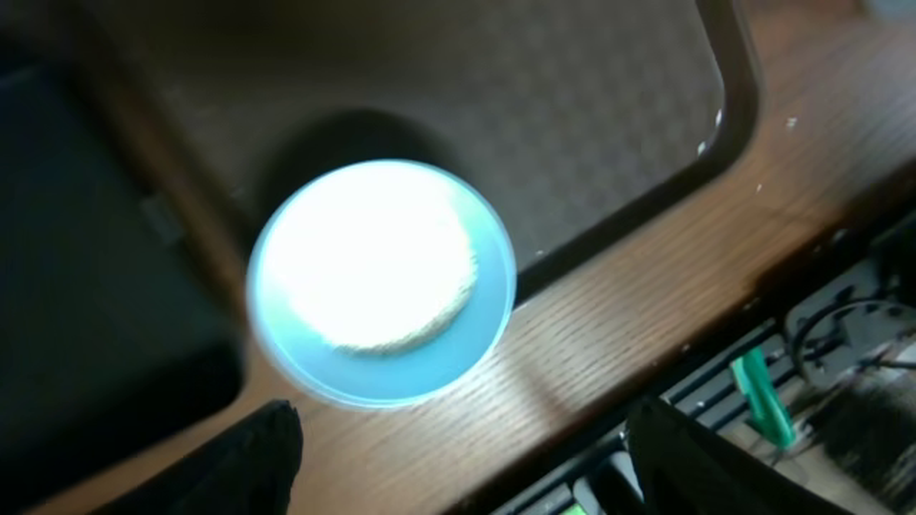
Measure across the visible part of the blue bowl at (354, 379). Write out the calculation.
Real span ≈ 12.4 cm
Edge pixels: (263, 348), (497, 218)
Span in the image = √((497 − 263)² + (348 − 218)²) = 268 px
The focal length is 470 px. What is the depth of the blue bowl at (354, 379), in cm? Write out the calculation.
Distance = focal length × real span ÷ span in the image = 470 × 12.4 ÷ 268 = 21.7 cm
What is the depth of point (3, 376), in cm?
23.3
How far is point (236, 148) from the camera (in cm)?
22.9
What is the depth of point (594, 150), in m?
0.27
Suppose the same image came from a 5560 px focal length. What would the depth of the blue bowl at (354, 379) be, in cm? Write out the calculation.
Distance = focal length × real span ÷ span in the image = 5560 × 12.4 ÷ 268 = 257.3 cm
